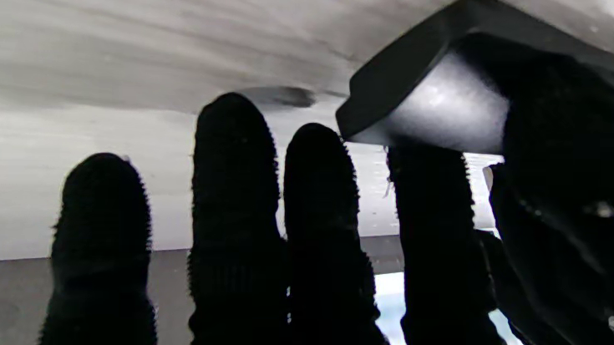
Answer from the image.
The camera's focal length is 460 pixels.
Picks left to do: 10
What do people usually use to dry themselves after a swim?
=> A towel
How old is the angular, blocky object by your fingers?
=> I can't tell its age from the photo.
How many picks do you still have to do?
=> 10 picks
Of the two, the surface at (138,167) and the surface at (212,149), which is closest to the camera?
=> The surface at (212,149), I think.
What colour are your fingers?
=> My fingers are black.
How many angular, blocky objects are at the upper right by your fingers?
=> Just one.
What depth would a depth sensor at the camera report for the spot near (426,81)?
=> Somewhere near 76 mm.
